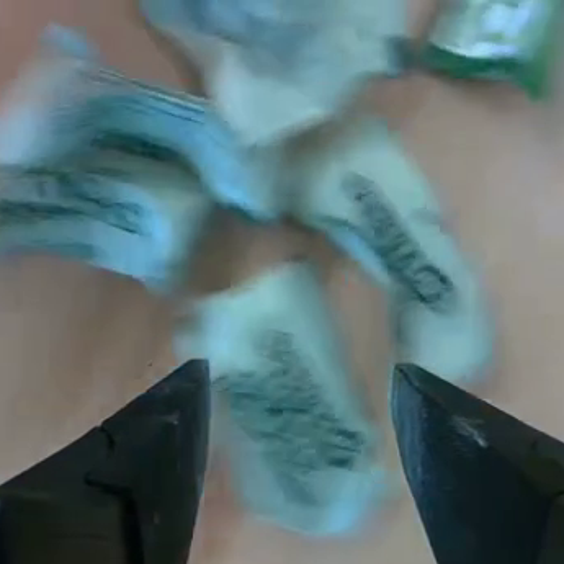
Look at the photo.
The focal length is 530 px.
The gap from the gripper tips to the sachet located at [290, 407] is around 0.3in.
